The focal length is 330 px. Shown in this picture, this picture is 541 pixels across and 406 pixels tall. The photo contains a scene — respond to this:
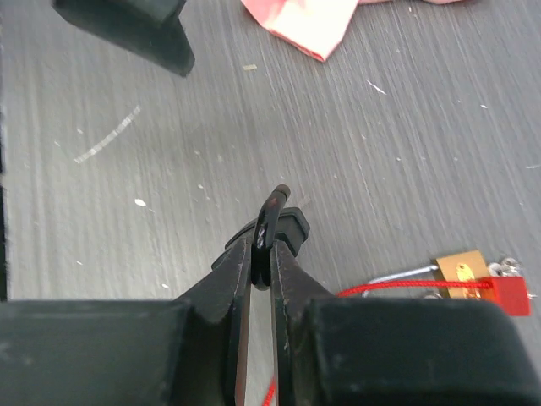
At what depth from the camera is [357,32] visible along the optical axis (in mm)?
371

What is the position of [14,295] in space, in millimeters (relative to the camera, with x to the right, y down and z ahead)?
(-213, 75, 279)

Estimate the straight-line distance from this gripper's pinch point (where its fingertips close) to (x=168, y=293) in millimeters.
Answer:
172

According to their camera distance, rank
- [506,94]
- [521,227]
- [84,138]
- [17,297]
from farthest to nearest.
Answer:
1. [506,94]
2. [521,227]
3. [84,138]
4. [17,297]

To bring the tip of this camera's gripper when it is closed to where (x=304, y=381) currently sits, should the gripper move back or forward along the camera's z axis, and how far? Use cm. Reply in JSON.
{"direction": "back", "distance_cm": 9.9}

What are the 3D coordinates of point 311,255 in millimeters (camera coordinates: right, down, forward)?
(42, 45, 308)

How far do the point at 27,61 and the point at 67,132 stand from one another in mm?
88

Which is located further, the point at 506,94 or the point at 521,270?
the point at 506,94

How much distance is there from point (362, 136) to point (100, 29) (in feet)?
0.826

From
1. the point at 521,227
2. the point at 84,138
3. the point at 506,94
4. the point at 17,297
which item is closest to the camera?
the point at 17,297

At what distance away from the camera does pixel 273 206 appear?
0.143 metres

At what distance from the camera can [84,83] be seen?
326 mm

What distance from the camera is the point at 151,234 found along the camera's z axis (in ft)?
0.981

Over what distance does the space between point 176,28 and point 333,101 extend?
0.205 metres

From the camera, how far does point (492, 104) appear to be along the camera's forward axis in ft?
1.200

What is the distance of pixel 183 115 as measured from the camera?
1.077ft

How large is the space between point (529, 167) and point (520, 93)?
9.0 centimetres

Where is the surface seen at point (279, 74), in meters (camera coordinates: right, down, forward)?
(0.014, -0.139, 0.349)

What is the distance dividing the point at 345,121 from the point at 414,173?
89 millimetres

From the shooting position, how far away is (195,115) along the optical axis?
32.9 centimetres

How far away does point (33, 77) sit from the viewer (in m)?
0.322

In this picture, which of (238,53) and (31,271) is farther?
(238,53)

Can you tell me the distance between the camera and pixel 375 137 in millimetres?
343

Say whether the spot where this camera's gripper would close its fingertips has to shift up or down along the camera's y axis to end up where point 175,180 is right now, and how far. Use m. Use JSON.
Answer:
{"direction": "up", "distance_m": 0.042}

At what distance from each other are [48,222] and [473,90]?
0.456m

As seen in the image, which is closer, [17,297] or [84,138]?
[17,297]

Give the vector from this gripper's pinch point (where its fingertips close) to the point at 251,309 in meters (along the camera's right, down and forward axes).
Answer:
(-0.011, 0.073, 0.143)
